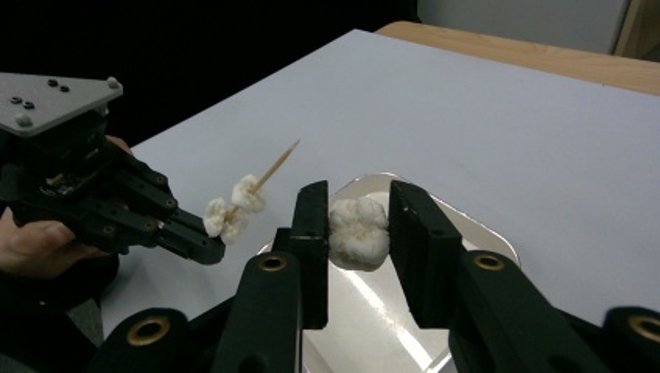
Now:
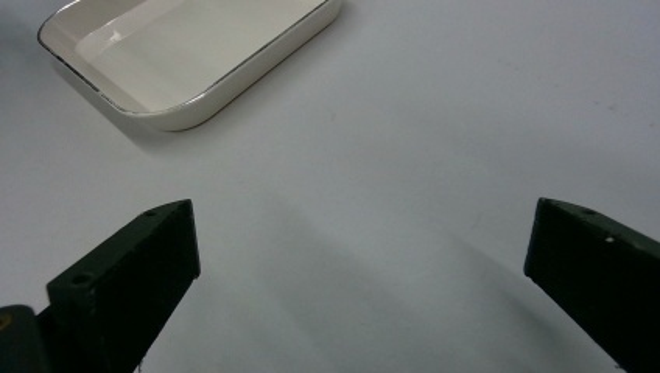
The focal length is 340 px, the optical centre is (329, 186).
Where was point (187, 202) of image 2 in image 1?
on the gripper
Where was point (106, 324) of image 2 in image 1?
on the gripper
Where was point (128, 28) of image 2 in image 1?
hidden
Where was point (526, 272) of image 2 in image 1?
on the gripper
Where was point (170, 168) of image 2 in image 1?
out of view
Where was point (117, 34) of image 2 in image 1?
hidden
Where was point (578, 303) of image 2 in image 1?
on the gripper
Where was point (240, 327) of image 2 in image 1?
out of view
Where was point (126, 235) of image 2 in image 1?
on the gripper
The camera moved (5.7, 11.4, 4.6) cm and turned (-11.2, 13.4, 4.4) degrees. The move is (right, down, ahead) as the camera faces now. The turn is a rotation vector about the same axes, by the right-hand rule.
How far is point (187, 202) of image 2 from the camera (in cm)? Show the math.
Same point in image 1: it moves with the camera, so can't triangulate
Depth: about 8.7 cm
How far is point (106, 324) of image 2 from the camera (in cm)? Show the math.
Same point in image 1: it moves with the camera, so can't triangulate
Depth: about 5.6 cm
